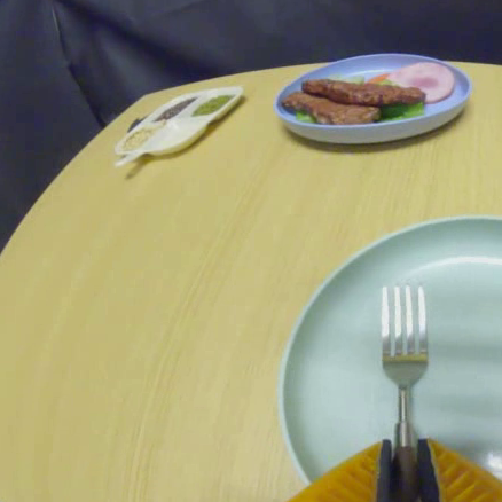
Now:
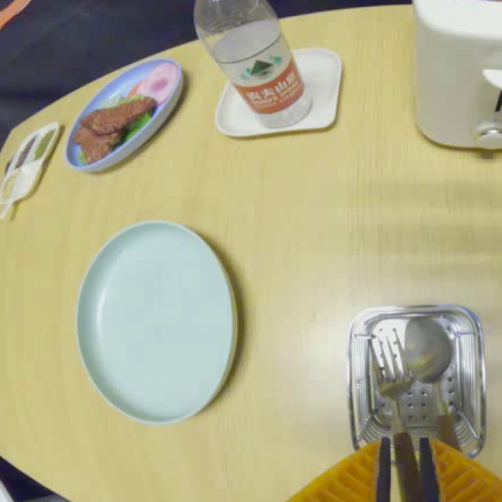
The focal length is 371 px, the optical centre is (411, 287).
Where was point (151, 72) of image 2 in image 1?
[406, 67]
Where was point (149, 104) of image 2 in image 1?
[425, 94]
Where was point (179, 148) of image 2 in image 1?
[487, 154]
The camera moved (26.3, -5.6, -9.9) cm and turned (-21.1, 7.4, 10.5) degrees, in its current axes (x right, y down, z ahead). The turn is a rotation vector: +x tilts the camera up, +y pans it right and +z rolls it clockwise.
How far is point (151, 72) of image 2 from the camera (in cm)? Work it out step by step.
Same point in image 1: (406, 67)
Lens distortion: too large to triangulate
Depth ≈ 32.9 cm
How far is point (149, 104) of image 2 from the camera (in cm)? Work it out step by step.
Same point in image 1: (425, 94)
Lens distortion: too large to triangulate
Depth ≈ 32.3 cm
